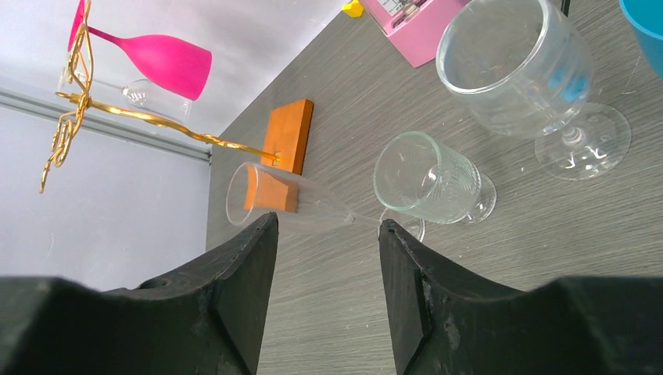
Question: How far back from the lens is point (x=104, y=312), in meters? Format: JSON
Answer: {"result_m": 0.042}

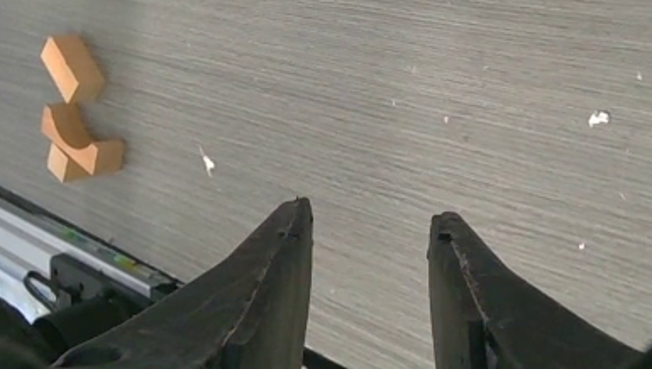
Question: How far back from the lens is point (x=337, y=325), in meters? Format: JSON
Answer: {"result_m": 0.468}

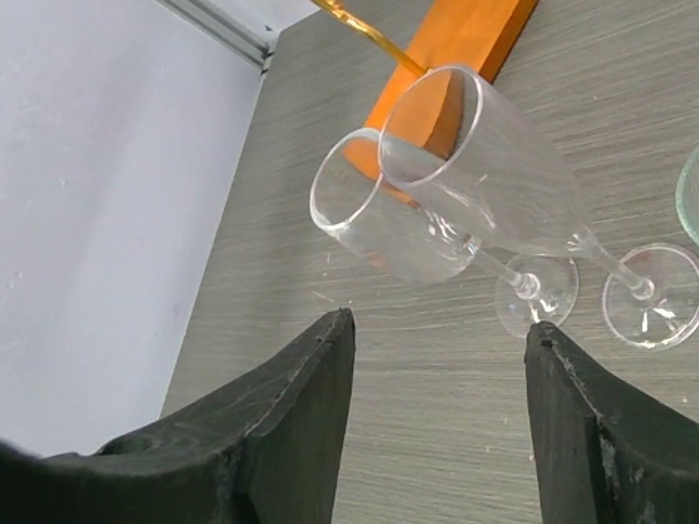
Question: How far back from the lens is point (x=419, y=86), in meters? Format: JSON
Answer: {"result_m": 0.262}

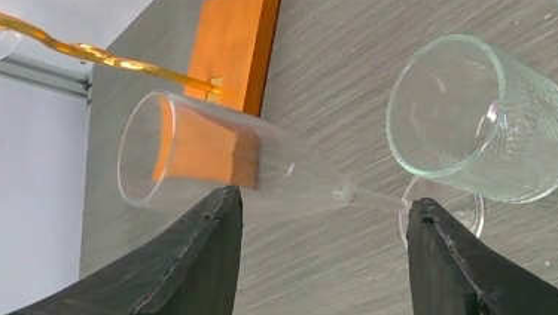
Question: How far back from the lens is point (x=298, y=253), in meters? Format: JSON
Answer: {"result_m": 0.522}

